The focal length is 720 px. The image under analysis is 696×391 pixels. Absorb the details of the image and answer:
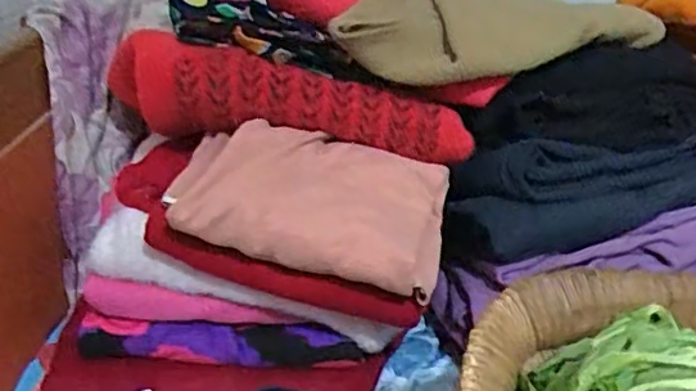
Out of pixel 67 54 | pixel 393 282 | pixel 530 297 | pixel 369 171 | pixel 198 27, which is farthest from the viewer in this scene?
pixel 67 54

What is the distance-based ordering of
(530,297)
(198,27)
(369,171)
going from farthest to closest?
(198,27) > (369,171) > (530,297)

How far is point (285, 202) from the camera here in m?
0.64

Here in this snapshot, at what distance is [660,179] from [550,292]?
32.6 centimetres

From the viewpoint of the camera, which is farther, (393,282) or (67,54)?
(67,54)

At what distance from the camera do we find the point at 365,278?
590 mm

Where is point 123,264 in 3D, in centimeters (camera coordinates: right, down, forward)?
(-20.8, 6.4, 66.9)

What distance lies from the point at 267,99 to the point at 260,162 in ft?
0.19

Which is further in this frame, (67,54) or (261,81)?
(67,54)

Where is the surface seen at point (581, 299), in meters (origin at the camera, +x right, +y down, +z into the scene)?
(0.141, 0.063, 0.437)

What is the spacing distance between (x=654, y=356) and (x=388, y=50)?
37.3cm

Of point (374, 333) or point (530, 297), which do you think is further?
point (374, 333)

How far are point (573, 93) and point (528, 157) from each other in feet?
0.25

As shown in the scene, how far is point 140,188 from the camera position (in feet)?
2.27

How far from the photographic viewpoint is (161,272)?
0.67 m

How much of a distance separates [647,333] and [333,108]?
37.1 cm

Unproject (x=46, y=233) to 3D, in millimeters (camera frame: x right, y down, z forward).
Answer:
(-355, 45, 853)

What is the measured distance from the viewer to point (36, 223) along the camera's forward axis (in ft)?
2.80

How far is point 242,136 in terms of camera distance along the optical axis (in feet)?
2.21

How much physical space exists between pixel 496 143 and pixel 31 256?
0.56 m

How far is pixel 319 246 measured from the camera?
0.60m

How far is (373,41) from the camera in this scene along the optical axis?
2.126ft

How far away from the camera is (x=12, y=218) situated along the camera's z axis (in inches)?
34.08
